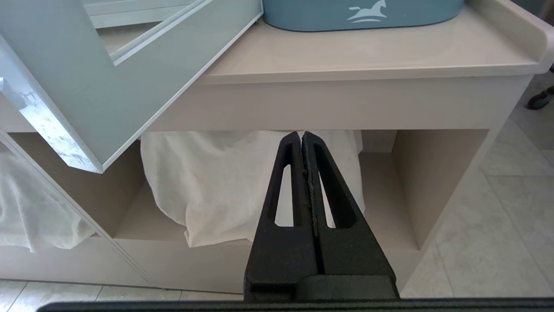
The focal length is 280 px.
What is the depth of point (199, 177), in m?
0.68
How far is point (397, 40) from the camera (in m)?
0.40
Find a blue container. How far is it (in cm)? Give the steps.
Position in the image: (301, 15)
Opposite edges: (264, 15), (456, 15)
Span in the image = 456 - 264 = 192 px
Physical span ≈ 29.9 cm
Depth = focal length · physical span / span in the image = 280 · 29.9 / 192 = 43.6 cm
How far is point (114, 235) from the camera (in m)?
0.79
